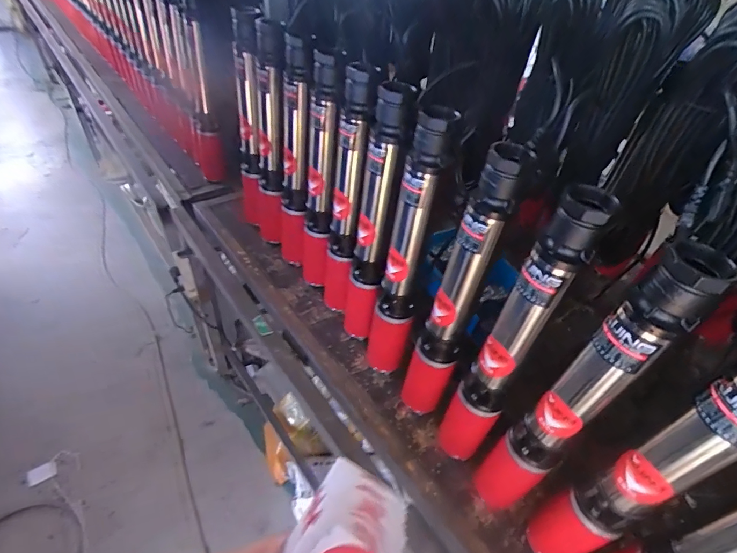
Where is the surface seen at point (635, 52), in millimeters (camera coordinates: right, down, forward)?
(318, -267, 482)

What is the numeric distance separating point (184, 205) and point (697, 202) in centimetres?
121.9

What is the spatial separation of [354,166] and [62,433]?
5.427ft

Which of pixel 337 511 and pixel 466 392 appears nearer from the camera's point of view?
pixel 337 511

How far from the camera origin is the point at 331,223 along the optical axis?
83.9 cm

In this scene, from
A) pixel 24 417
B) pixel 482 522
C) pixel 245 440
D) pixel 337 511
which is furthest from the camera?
pixel 24 417

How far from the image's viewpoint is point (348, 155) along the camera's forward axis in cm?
71.8

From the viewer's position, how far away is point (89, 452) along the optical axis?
4.928ft

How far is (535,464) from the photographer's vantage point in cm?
57.3

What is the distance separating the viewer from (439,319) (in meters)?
0.623

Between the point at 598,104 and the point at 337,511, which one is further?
the point at 598,104

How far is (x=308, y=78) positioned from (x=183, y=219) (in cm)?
66.1

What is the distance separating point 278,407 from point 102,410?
810 mm

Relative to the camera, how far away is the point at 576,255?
430 millimetres

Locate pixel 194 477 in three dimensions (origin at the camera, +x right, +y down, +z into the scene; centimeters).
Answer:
(-62.6, 72.4, 146.1)

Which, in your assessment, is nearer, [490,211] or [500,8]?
[490,211]

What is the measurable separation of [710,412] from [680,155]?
0.308m

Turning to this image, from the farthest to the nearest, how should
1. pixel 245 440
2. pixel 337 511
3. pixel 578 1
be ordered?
pixel 245 440
pixel 578 1
pixel 337 511

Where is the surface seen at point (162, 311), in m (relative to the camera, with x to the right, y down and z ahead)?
(-0.957, 0.164, 1.888)

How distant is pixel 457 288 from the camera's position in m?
0.594

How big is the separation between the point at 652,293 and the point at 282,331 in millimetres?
722

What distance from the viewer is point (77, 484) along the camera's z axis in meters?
1.426

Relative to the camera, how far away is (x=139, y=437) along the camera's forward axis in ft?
5.077
